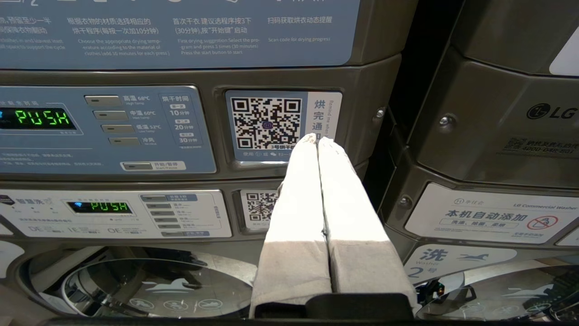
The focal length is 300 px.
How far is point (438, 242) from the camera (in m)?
0.429
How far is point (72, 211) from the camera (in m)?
0.357
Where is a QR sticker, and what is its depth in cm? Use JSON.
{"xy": [266, 116], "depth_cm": 26.4}
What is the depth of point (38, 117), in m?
0.255
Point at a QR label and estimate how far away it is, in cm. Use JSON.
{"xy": [258, 199], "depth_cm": 35.5}
